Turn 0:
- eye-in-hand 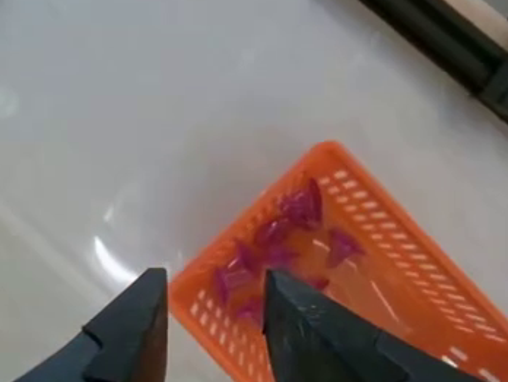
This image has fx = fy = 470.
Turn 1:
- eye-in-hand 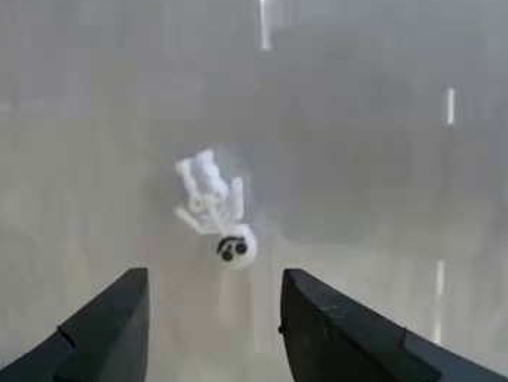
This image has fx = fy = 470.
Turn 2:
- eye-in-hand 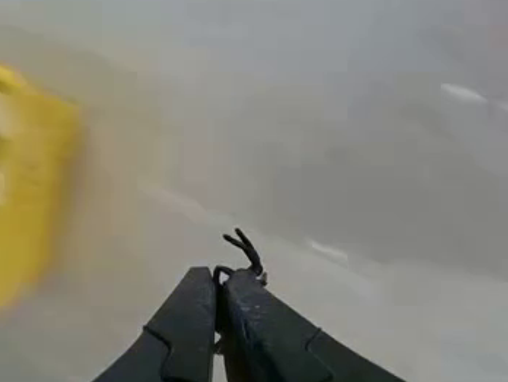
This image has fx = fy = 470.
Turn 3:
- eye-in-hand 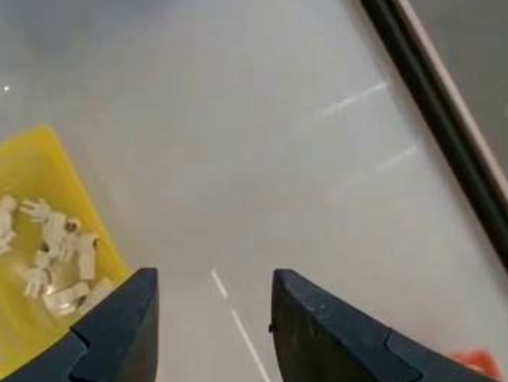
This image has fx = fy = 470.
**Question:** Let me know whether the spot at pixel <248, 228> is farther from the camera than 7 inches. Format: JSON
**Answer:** {"answer": true}

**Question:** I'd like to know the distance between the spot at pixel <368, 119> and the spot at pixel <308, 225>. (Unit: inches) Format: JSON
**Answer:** {"answer_in": 4.3}

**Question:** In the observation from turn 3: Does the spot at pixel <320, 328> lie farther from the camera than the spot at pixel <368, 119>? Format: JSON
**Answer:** {"answer": false}

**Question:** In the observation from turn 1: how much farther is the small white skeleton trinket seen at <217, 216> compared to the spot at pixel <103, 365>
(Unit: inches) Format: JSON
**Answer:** {"answer_in": 3.1}

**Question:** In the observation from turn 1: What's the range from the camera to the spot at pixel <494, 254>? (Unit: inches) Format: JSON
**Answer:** {"answer_in": 5.4}

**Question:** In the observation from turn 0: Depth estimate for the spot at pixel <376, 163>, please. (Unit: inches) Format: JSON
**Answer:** {"answer_in": 11.3}

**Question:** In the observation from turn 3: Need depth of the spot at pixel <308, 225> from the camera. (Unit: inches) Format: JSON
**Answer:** {"answer_in": 16.4}

